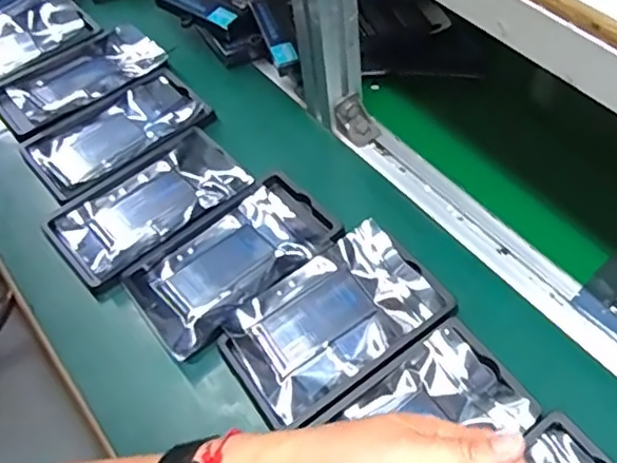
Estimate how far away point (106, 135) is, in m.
0.61
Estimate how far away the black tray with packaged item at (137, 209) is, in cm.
55.8
